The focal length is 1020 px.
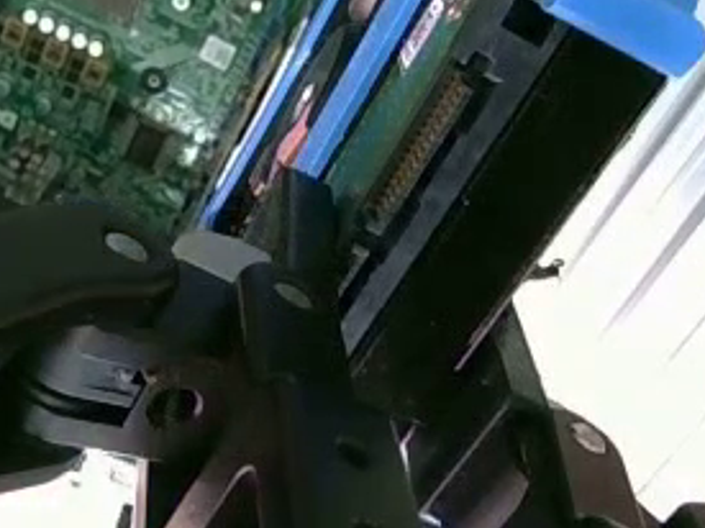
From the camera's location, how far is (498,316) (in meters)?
0.14

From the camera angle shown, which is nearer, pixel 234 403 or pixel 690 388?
pixel 234 403

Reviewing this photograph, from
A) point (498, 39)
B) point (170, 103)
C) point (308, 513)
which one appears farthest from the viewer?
point (170, 103)

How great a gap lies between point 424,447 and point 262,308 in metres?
0.04

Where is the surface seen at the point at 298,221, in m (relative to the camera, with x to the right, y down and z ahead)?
(-0.007, -0.005, 0.135)

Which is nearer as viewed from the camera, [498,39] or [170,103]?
[498,39]

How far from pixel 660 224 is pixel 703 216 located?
0.067ft

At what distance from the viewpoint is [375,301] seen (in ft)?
0.43

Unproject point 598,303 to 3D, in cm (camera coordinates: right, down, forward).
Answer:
(12.3, 2.1, 51.6)

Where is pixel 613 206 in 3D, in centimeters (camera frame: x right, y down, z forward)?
(12.4, -2.7, 49.3)

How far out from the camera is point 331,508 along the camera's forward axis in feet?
0.27

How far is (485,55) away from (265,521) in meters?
0.07

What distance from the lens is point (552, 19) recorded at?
4.65 inches

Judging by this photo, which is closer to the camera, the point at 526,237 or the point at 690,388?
the point at 526,237

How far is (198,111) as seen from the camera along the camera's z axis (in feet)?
1.49

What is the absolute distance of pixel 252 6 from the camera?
0.42 m

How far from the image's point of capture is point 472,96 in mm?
125

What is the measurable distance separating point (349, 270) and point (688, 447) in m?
0.47

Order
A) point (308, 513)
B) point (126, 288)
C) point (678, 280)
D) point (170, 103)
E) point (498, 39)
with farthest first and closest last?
point (678, 280) > point (170, 103) > point (498, 39) > point (126, 288) > point (308, 513)

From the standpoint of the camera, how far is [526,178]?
0.12m

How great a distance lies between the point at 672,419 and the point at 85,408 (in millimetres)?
490

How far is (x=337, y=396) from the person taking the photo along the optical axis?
9.8 centimetres
